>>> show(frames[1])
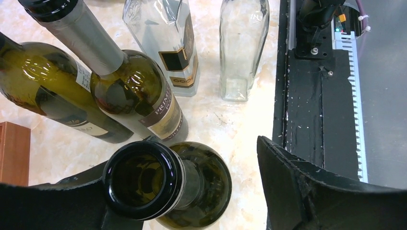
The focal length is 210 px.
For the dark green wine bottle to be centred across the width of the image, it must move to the right.
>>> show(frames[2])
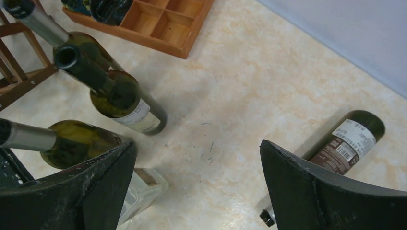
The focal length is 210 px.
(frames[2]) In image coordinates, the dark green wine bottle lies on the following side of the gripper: left.
